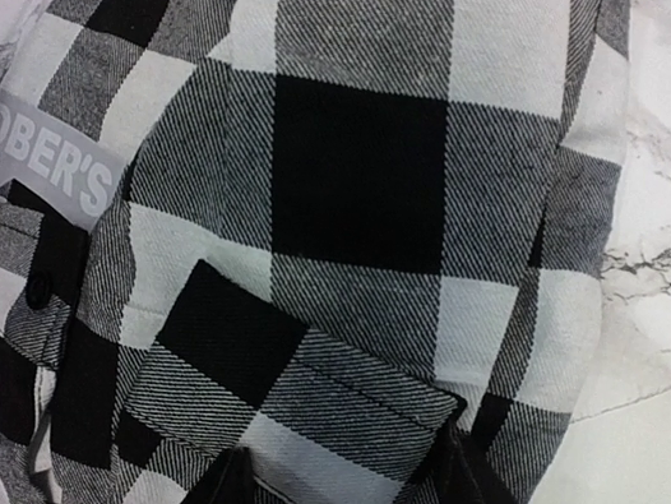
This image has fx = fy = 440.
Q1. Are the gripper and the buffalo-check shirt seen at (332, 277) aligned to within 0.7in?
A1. no

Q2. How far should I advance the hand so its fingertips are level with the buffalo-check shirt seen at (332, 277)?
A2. 0.024m in the pointing direction.

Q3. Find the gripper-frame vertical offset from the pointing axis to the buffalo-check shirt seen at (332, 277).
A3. You'd move 0.038m up.

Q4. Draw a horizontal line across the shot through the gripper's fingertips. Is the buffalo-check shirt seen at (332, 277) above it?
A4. Yes.

